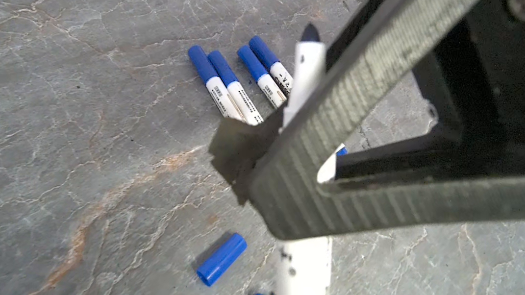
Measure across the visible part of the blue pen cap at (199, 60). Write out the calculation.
Physical span ~ 3.3 cm
Opposite edges: (191, 46), (210, 78)
Apparent span = sqrt((210 - 191)**2 + (78 - 46)**2) = 37 px
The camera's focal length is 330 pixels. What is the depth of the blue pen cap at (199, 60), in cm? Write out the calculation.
Distance from the camera = focal length * physical span / apparent span = 330 * 3.3 / 37 = 29.4 cm
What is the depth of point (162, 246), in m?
0.216
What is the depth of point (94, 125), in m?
0.237
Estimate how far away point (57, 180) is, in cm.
21.2
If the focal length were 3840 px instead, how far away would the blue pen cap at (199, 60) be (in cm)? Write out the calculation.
Distance from the camera = focal length * physical span / apparent span = 3840 * 3.3 / 37 = 342.5 cm
